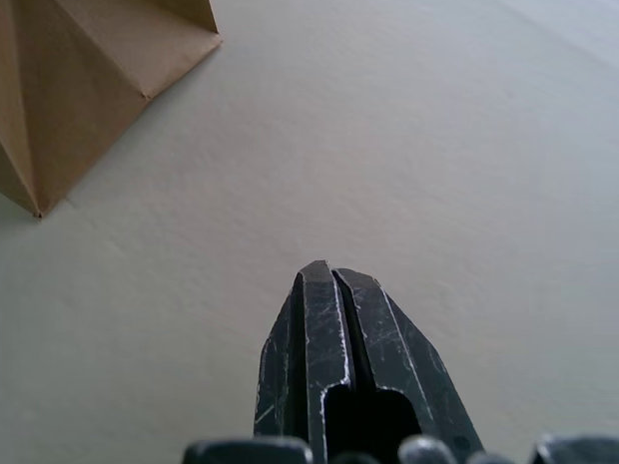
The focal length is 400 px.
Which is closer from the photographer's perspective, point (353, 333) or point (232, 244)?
point (353, 333)

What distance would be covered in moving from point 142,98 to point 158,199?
1.76 inches

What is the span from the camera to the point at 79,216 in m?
0.14

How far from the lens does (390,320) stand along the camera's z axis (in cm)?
6.9

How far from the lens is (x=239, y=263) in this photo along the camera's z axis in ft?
0.46

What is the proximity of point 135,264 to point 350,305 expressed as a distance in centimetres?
9.6

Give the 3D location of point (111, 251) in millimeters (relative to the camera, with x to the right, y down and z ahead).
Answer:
(-71, 7, 139)

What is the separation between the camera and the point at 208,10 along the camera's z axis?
170mm

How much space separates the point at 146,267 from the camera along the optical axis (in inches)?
5.42

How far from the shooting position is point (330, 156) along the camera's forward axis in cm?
16.5

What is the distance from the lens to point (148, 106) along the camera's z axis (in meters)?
0.17

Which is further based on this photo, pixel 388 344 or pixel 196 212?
pixel 196 212

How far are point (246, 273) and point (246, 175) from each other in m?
0.04

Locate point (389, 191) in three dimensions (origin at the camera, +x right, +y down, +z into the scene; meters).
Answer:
(0.033, -0.017, 0.162)

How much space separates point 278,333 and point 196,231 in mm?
87

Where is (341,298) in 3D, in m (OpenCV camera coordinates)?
(0.006, 0.013, 0.075)

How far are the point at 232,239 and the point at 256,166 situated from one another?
3.4 centimetres

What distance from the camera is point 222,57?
180 millimetres

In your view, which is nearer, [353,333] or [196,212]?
[353,333]

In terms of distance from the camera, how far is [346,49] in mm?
191

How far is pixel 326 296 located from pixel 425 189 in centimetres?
10.5
